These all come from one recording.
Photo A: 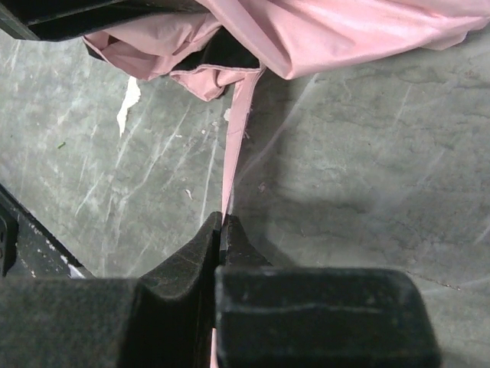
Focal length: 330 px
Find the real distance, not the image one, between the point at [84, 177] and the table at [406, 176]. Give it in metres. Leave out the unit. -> 0.211
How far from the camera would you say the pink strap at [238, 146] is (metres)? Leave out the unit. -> 0.147
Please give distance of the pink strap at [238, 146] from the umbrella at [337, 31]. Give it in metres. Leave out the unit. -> 0.066
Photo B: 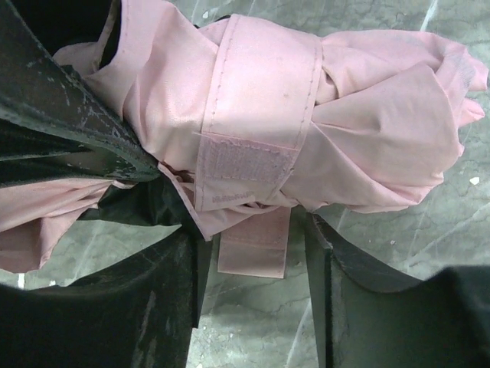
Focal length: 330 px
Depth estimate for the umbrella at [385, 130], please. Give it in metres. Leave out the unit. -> 0.091
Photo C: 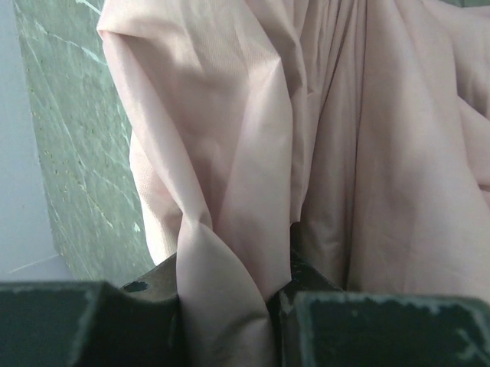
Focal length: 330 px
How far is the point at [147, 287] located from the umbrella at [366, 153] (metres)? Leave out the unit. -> 0.069
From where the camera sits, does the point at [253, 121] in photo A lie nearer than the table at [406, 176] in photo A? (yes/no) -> no
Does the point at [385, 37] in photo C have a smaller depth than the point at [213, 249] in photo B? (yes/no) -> yes
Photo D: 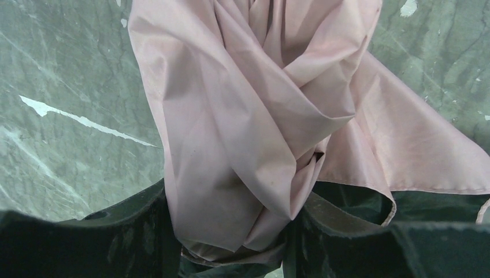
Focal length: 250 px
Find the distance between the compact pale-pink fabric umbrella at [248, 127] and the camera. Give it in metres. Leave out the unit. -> 0.071
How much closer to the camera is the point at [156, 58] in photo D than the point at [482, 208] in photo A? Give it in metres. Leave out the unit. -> 0.022
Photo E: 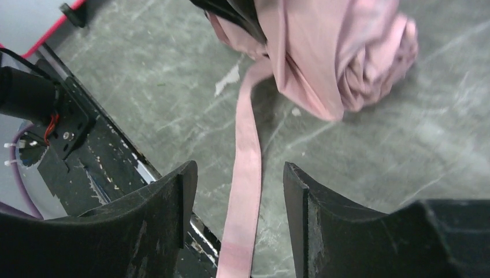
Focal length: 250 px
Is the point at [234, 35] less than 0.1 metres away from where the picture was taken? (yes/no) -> no
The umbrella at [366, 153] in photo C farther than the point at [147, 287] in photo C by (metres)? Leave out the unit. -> 0.023
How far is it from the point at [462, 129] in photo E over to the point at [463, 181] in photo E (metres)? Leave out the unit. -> 0.036
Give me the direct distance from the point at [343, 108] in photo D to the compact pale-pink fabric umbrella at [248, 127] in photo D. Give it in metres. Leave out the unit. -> 0.039
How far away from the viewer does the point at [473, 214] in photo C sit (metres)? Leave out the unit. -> 0.071
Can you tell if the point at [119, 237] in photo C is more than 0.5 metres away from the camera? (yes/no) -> no
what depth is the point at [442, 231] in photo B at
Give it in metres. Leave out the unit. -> 0.146
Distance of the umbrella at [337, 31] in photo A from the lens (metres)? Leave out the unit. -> 0.095
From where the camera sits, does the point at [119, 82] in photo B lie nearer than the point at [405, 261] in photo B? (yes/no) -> yes
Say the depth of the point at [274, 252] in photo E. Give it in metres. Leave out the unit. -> 0.204
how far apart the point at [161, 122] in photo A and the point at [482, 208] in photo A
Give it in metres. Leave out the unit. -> 0.150
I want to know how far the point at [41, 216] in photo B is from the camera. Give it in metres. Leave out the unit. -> 0.123
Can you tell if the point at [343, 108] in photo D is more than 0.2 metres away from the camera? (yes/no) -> no
